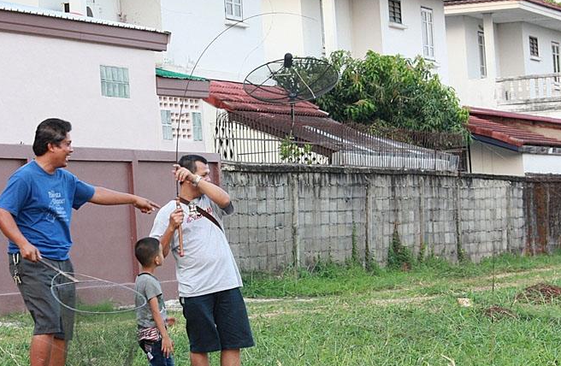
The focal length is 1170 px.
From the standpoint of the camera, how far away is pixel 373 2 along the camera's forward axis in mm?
28659

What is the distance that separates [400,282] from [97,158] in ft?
18.4

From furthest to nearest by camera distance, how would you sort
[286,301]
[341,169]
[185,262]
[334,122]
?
1. [334,122]
2. [341,169]
3. [286,301]
4. [185,262]

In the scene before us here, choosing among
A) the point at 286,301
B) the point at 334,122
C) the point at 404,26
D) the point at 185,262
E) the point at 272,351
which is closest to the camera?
the point at 185,262

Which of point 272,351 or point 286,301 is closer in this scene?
point 272,351

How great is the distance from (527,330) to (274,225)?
21.2ft

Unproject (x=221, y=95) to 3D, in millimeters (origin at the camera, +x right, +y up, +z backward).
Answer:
(-1038, 1554, -20864)

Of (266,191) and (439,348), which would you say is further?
(266,191)

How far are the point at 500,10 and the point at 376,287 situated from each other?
1799 centimetres

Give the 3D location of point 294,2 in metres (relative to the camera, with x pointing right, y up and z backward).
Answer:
(0.33, 4.15, -27.12)

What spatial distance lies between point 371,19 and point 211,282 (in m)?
21.7

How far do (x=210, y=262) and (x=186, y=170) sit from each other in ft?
2.04

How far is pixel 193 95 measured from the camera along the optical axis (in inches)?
682

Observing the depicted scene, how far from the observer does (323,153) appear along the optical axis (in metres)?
19.7

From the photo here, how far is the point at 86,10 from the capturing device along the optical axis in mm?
20593

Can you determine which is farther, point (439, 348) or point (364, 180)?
point (364, 180)

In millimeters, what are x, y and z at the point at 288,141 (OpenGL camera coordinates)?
(131, 668, -18919)

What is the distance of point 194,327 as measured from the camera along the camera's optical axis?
7651 millimetres

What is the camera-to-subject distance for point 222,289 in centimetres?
762

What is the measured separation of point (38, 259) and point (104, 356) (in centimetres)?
77

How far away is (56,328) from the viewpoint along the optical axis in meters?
7.39

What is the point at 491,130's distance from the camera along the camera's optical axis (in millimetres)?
27274

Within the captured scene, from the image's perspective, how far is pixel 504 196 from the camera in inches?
946
